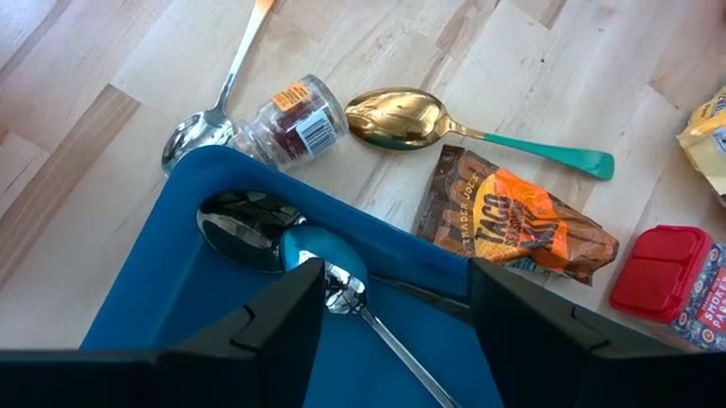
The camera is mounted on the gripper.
depth at the silver metal spoon at (244, 221) = 18.1 centimeters
farther one between the point at (242, 355) and the point at (48, 53) = the point at (48, 53)
depth to the point at (67, 277) = 20.6 centimeters
distance from camera to the point at (163, 93) = 22.2 centimeters
the point at (48, 53) → the silver metal spoon at (244, 221) length = 16.2 centimeters
depth reading for the point at (374, 221) = 17.3 centimeters
